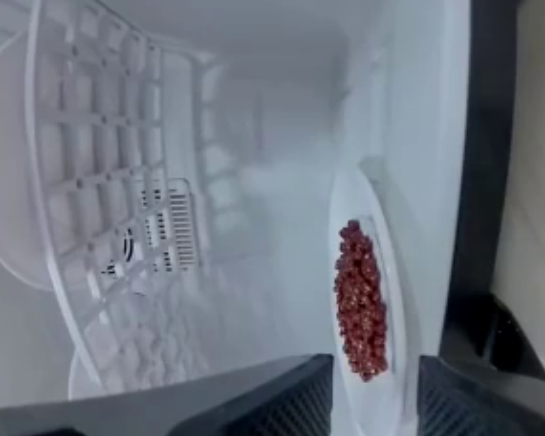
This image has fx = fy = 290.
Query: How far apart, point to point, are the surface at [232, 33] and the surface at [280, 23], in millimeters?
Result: about 42 millimeters
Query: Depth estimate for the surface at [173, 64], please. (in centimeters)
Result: about 26.1 centimeters
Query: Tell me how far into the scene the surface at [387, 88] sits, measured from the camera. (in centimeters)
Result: about 12.1 centimeters
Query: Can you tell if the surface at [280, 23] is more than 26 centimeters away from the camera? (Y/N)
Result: N
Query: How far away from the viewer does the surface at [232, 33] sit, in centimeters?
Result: about 21.4 centimeters
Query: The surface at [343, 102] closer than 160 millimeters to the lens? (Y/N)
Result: N
